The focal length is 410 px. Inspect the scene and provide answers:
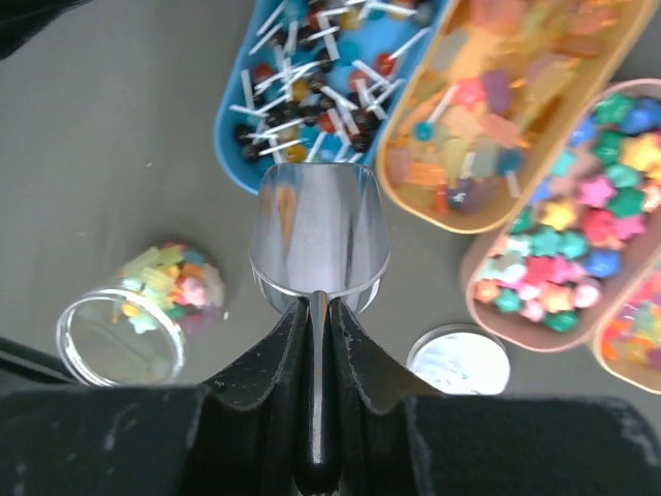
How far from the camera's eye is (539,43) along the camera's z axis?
25.2cm

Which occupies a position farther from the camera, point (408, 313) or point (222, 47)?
point (408, 313)

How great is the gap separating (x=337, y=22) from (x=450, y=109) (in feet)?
0.311

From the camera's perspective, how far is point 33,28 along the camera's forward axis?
7.87 inches

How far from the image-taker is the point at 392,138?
0.915 ft

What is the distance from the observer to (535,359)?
35.6 centimetres

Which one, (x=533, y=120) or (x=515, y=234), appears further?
(x=515, y=234)

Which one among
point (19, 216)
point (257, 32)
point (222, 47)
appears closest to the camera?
point (257, 32)

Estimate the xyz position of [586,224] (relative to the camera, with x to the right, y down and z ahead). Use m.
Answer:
(0.186, -0.019, 0.291)

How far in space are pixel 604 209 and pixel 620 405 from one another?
0.307m

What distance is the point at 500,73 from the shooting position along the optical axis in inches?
10.34

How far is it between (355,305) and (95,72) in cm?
28.3

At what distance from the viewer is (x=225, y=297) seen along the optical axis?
1.181ft

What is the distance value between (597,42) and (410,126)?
0.116 meters

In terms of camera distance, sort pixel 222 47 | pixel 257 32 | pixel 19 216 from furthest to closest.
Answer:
pixel 19 216
pixel 222 47
pixel 257 32

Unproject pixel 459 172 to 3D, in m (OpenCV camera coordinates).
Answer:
(0.092, -0.057, 0.289)

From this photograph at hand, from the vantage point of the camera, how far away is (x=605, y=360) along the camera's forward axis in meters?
0.312

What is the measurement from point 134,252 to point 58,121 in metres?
0.117

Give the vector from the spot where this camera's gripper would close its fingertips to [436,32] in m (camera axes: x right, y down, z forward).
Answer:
(0.065, -0.146, 0.082)

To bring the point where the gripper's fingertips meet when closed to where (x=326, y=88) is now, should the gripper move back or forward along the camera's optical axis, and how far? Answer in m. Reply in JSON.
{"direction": "forward", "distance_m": 0.125}

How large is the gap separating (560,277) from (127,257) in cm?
35.3

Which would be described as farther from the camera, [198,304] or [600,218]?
[198,304]

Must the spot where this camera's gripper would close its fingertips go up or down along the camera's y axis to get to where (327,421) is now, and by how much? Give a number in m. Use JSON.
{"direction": "down", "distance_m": 0.017}

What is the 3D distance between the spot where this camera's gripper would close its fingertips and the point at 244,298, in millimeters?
222

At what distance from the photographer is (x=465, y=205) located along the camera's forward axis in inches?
11.61

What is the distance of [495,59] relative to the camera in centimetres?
26.4

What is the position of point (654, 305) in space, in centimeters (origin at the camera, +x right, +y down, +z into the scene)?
(25.5, 4.2, 31.5)
